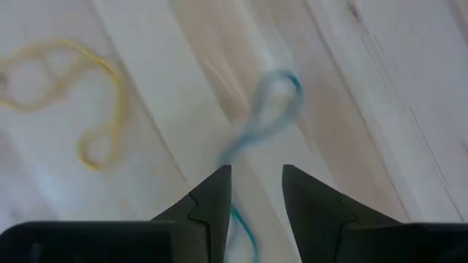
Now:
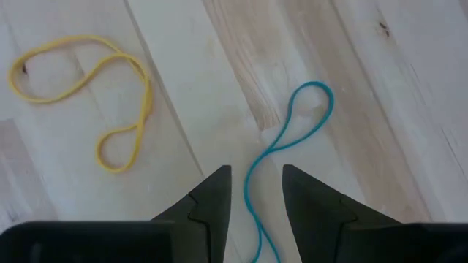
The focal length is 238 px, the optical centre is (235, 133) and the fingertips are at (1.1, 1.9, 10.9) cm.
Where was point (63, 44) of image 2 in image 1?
[36, 52]
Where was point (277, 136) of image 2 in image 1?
[246, 125]
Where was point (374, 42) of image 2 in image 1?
[341, 25]
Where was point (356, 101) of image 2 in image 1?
[324, 87]
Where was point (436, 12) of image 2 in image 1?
out of view
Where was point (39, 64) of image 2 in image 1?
[16, 73]
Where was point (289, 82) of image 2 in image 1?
[255, 70]
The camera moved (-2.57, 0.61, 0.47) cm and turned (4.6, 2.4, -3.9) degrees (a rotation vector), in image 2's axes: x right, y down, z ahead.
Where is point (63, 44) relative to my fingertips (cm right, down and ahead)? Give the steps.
In image 1: (36, 52)
Lens distortion: small
Without the rotation = (36, 52) rotated by (-4.6, -2.4, 3.9) degrees = (30, 57)
Disparity in x = 30 - 63 = -33 px
Pixels from centre = 30 - 235 = -205 px
Depth = (focal length × move right - pixels from centre × move ahead) / disparity = (238 × (-2.57) - (-205) × 0.47) / (-33) = (-611.66 - (-96.35)) / (-33) = -515.31 / (-33) = 15.6 cm
Right of the camera ≈ -11.5 cm
Down from the camera ≈ -5.9 cm
Offset = (right, down, depth) - fingertips = (-11.5, -5.9, 15.6) - (1.1, 1.9, 10.9) = (-12.6, -7.8, 4.7) cm
If I closed now, would that point be between the fingertips? no
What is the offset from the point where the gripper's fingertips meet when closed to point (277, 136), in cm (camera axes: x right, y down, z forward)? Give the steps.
In image 1: (246, 125)
Lens distortion: small
Without the rotation = (246, 125) rotated by (-4.6, -2.4, 3.9) degrees = (236, 145)
Disparity in x = 236 - 277 = -41 px
Pixels from centre = 236 - 235 = 1 px
Depth = (focal length × move right - pixels from centre × move ahead) / disparity = (238 × (-2.57) - 1 × 0.47) / (-41) = (-611.66 - 0.47) / (-41) = -612.13 / (-41) = 14.9 cm
Right of the camera = (x - centre x) × depth / focal length = (277 - 235) × 14.9 / 238 = 2.6 cm
Down from the camera = (y - centre y) × depth / focal length = (136 - 133) × 14.9 / 238 = 0.2 cm
Offset = (right, down, depth) - fingertips = (2.6, 0.2, 14.9) - (1.1, 1.9, 10.9) = (1.5, -1.7, 4.0) cm
If I closed now, would that point be between the fingertips? no
